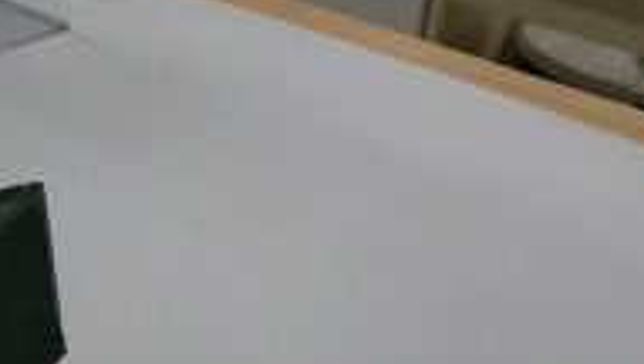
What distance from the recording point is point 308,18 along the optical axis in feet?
1.85

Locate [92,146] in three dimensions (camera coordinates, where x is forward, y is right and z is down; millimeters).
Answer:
(343, -107, -17)

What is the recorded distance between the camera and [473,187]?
34.9cm

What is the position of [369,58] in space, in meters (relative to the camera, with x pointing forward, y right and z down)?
(0.465, 0.030, -0.079)

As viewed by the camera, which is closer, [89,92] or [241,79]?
[89,92]

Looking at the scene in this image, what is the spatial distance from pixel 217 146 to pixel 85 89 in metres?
0.09

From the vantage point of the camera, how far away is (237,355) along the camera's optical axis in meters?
0.24

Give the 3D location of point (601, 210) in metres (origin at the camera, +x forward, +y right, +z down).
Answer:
(0.344, 0.132, 0.013)

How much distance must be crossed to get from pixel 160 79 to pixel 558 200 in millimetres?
222

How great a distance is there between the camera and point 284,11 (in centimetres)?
57.0

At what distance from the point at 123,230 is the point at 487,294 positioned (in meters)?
0.14

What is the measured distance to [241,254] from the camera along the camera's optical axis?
0.945 feet

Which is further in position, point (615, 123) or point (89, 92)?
point (615, 123)

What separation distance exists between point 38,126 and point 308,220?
14.3 cm

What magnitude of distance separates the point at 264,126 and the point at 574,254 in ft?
0.53

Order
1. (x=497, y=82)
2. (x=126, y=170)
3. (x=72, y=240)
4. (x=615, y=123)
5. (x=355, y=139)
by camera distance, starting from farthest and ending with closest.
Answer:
1. (x=497, y=82)
2. (x=615, y=123)
3. (x=355, y=139)
4. (x=126, y=170)
5. (x=72, y=240)

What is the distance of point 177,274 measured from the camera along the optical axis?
27.4 cm

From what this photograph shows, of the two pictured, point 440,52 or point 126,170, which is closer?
point 126,170

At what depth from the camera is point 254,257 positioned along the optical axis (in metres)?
0.29

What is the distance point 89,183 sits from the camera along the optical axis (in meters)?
0.32

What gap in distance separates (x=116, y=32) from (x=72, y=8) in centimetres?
5.2

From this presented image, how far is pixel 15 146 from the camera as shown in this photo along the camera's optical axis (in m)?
0.34

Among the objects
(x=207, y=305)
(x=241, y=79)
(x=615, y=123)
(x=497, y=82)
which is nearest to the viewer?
(x=207, y=305)
